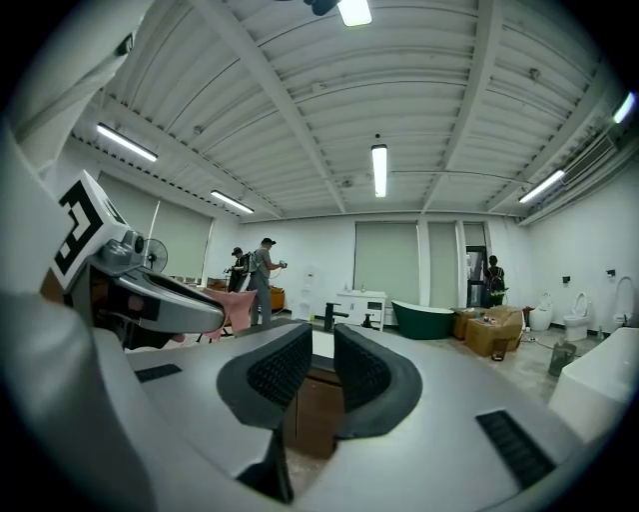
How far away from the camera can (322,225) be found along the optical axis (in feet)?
13.79

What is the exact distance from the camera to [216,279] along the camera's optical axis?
4294 millimetres

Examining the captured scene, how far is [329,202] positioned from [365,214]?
100.5 centimetres

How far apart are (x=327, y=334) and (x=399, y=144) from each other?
2.43 m

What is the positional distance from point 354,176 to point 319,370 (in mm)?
2427

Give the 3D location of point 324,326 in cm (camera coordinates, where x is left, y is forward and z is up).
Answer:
(-2.4, 94.8, -50.8)

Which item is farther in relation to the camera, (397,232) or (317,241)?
(317,241)

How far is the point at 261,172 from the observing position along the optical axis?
262.4 cm

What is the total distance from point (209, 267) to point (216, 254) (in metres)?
0.49

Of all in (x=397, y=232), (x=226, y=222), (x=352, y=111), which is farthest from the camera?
(x=226, y=222)

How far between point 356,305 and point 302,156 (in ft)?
9.60

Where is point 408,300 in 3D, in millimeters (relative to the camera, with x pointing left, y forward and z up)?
(-2031, 3144, -1166)

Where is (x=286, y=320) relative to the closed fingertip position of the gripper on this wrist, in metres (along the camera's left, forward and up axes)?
(0.257, 0.953, -0.472)

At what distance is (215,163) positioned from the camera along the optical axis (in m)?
2.27

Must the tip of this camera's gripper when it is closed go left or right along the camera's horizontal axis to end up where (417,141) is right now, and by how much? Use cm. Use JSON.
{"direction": "right", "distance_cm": 132.8}

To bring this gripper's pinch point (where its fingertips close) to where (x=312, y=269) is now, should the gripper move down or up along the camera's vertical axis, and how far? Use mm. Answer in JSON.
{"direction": "down", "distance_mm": 432}

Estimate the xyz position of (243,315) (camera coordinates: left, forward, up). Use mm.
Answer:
(945, 1634, -789)

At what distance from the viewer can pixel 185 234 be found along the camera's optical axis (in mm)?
3625

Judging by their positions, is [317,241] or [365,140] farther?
[317,241]

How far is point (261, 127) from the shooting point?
1.62 metres

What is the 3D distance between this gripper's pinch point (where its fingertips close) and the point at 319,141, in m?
2.38

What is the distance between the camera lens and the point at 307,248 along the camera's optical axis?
419.9 cm

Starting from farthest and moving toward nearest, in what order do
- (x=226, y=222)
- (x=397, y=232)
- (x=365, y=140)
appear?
(x=226, y=222) > (x=397, y=232) > (x=365, y=140)

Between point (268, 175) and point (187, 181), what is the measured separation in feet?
7.26

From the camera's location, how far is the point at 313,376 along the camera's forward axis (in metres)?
0.50

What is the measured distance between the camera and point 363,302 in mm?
2917

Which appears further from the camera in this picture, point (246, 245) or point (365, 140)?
point (246, 245)
